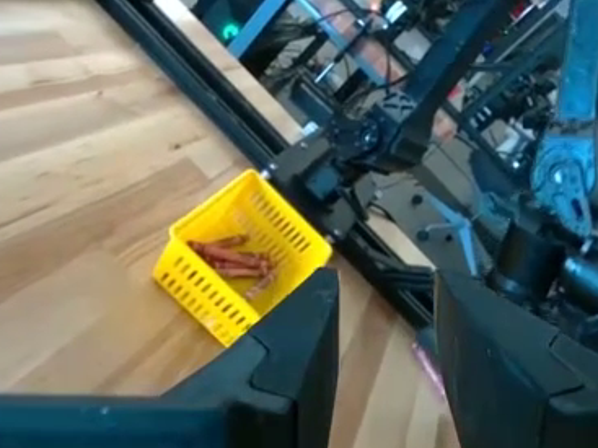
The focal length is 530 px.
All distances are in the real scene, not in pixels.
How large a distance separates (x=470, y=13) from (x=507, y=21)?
0.041m

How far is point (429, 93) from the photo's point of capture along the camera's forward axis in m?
0.559

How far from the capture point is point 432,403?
573 mm

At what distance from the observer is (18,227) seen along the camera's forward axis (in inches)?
14.96

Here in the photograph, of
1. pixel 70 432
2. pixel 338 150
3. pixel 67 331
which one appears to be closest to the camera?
pixel 70 432

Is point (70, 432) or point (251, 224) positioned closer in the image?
point (70, 432)

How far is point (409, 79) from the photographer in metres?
0.574

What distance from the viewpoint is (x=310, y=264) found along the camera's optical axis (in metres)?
0.513

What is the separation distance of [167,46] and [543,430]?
0.660m

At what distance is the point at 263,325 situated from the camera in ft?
0.256

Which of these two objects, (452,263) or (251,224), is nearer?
(251,224)

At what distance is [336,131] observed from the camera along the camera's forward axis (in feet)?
2.034

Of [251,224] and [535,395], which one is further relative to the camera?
[251,224]

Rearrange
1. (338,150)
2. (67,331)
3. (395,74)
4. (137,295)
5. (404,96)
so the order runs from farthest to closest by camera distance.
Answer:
1. (395,74)
2. (338,150)
3. (404,96)
4. (137,295)
5. (67,331)

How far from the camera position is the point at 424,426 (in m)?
0.539

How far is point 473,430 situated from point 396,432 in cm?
46.2

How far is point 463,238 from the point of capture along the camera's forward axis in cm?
335.3

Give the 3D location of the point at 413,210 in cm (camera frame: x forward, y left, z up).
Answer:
(328.8, -72.5, 8.4)

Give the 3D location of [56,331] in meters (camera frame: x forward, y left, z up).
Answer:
(0.350, 0.153, -0.068)

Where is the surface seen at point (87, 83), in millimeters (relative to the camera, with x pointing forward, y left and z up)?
(528, 206, 138)

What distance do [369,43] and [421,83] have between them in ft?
3.589

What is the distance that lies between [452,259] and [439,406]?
9.154 feet

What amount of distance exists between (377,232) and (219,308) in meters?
0.378
